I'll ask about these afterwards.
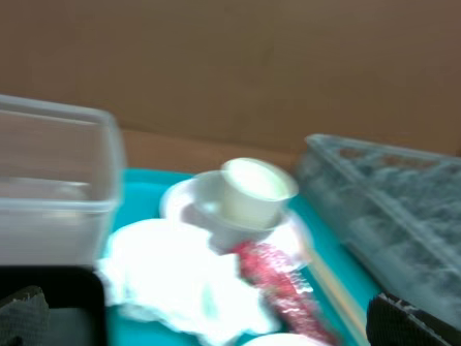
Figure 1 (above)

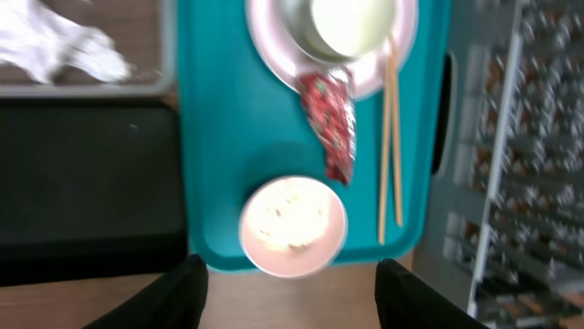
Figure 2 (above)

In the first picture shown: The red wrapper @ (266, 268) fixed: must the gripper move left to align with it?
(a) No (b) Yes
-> a
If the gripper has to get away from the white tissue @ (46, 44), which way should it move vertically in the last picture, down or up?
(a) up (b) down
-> b
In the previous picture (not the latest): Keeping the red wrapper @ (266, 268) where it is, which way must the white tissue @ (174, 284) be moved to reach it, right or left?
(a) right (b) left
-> a
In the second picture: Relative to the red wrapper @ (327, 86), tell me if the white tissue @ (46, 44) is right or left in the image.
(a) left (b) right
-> a
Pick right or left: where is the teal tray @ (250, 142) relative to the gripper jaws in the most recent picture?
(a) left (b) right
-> a
